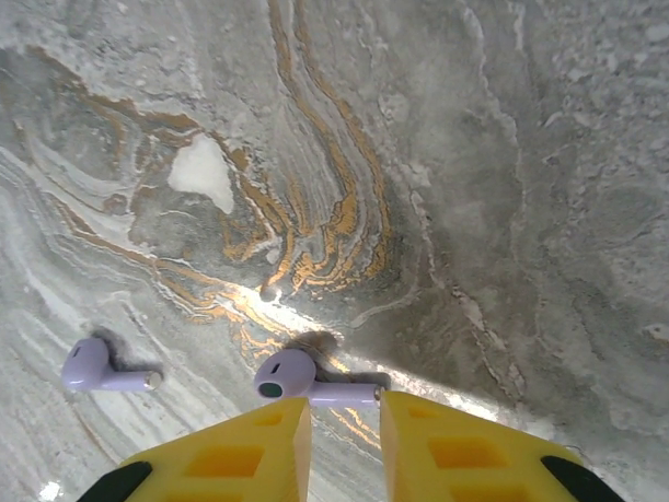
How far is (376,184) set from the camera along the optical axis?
98mm

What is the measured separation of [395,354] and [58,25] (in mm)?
130

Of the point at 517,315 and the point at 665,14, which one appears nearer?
the point at 665,14

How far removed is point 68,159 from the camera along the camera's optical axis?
0.130m

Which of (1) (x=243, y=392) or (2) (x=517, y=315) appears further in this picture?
(1) (x=243, y=392)

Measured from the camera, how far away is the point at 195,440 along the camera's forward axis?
0.071 m

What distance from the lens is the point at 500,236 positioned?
0.299 ft

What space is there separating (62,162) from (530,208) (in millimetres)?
133

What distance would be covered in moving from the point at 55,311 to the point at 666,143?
0.585ft

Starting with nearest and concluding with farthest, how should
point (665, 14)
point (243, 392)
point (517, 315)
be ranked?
1. point (665, 14)
2. point (517, 315)
3. point (243, 392)

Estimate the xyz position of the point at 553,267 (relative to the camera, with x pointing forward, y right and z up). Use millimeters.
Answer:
(89, 46, -3)

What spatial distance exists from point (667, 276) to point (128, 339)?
0.145 metres

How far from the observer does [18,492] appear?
0.183 meters

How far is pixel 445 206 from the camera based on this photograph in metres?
0.094

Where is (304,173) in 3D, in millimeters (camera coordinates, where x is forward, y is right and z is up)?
(104, -7, 19)

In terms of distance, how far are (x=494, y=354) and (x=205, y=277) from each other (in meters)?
0.079

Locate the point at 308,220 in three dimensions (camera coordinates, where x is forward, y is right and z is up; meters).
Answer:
(0.106, -0.006, 0.008)

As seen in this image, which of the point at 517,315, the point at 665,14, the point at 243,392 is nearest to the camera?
the point at 665,14

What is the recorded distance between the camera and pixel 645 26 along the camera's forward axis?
7.5 centimetres

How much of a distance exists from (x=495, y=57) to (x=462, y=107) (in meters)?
0.011

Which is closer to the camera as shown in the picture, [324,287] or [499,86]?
[499,86]

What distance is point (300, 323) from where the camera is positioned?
114 mm

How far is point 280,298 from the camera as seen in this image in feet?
0.375
